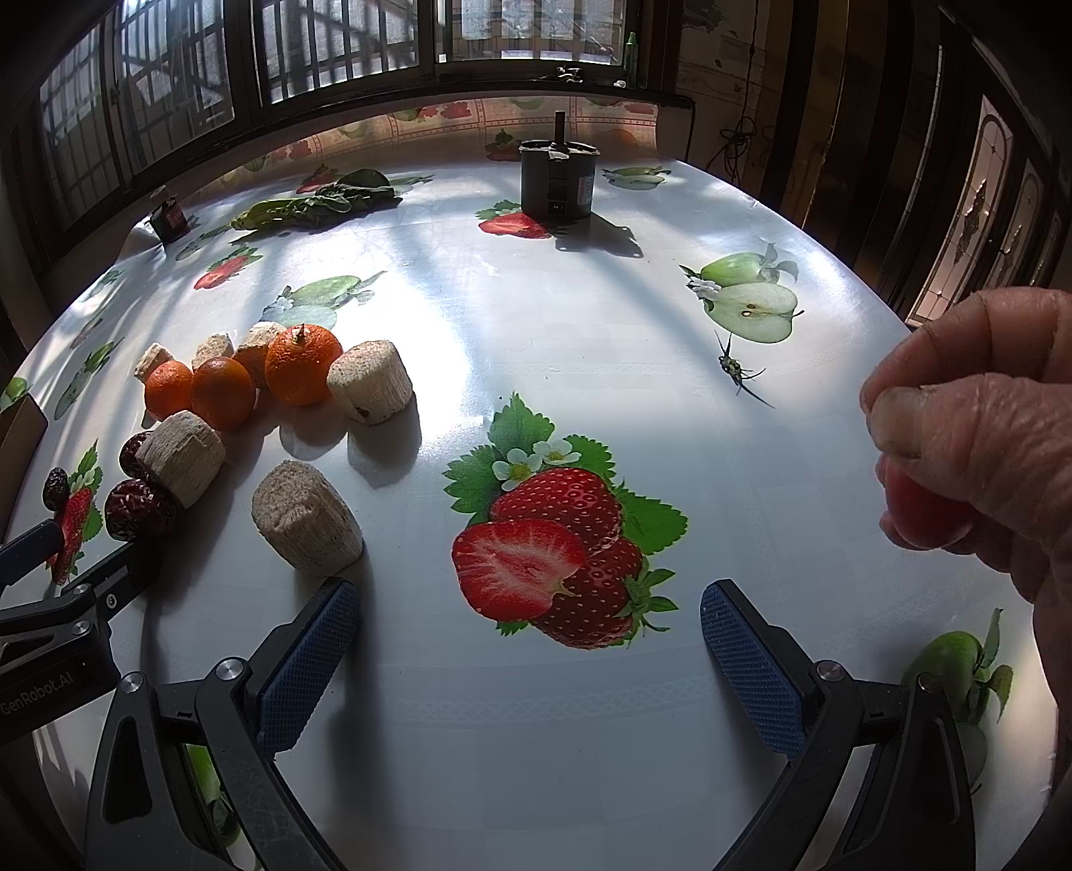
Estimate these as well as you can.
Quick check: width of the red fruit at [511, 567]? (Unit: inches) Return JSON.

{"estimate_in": 1.4}

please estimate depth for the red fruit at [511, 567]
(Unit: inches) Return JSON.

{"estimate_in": 4.6}

